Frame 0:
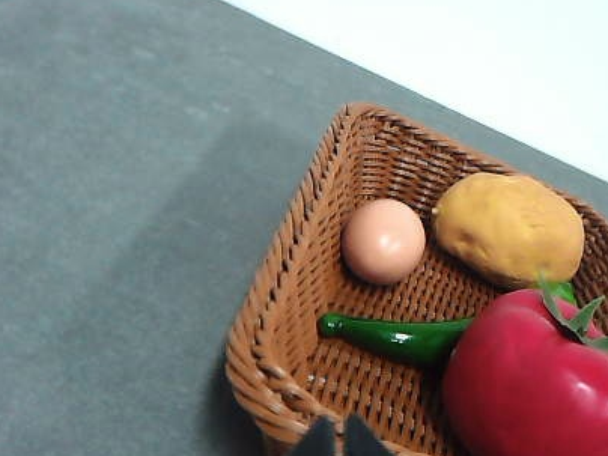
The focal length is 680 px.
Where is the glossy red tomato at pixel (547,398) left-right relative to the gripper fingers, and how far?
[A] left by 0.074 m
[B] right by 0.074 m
[B] right by 0.074 m
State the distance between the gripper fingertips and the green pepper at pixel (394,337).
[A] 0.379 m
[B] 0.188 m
[B] 0.188 m
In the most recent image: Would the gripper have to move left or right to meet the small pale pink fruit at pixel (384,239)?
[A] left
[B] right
[B] right
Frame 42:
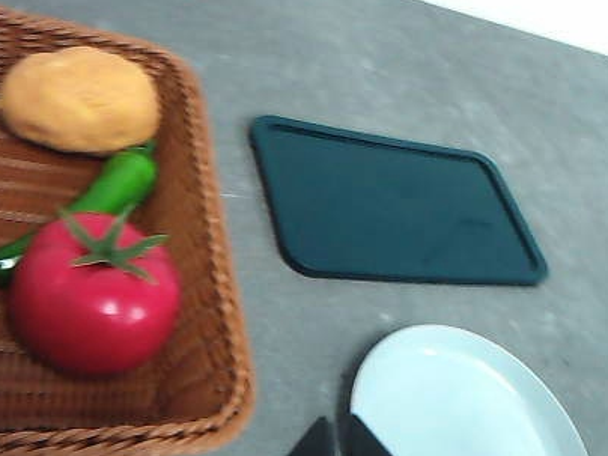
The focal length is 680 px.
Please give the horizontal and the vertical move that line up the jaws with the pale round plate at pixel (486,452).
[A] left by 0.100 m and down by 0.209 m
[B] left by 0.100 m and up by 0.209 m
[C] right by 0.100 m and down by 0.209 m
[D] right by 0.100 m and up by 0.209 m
[C] right by 0.100 m and down by 0.209 m
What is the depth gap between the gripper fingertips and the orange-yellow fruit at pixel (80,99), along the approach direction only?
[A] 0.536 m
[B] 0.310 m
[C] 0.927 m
[B] 0.310 m
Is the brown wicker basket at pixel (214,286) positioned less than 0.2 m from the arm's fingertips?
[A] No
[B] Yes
[A] No
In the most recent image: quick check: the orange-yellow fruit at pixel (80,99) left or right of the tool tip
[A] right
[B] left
[B] left
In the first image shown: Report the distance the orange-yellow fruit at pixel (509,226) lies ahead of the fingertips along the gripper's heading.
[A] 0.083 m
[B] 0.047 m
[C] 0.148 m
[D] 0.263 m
[D] 0.263 m
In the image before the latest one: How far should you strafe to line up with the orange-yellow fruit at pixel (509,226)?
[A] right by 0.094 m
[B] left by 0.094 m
[A] right by 0.094 m
